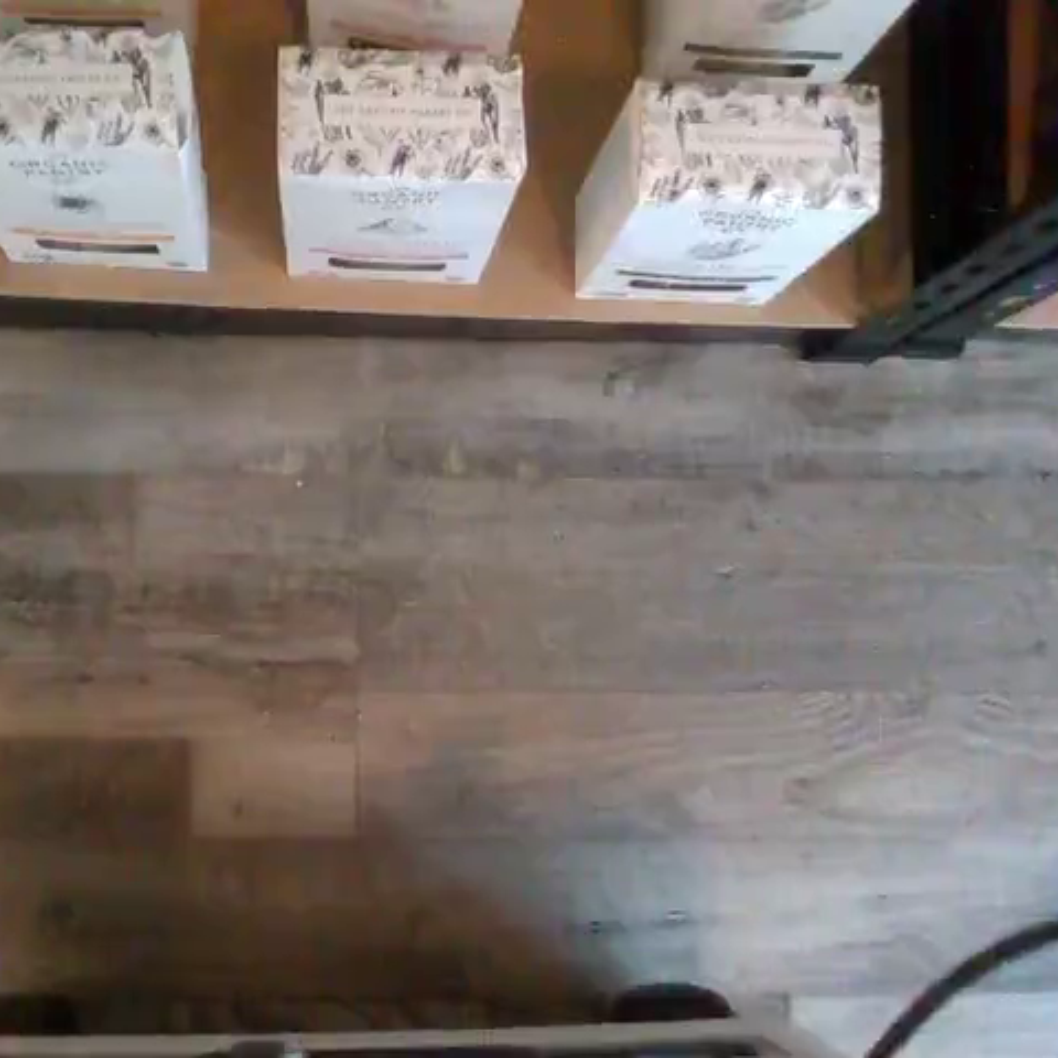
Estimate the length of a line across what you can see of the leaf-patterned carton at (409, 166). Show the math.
Physical span ≈ 12.1 cm
Opposite edges: (277, 162), (526, 170)
Apparent span = √((526 - 277)² + (170 - 162)²) = 249 px
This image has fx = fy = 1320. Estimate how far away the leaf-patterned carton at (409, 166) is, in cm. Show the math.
Distance from the camera = focal length · physical span / apparent span = 1320 · 12.1 / 249 = 64.1 cm
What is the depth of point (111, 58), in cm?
64.1
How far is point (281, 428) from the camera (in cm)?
88.5
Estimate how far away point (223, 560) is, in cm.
87.4
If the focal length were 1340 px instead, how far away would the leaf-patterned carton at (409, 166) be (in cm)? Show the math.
Distance from the camera = focal length · physical span / apparent span = 1340 · 12.1 / 249 = 65.1 cm
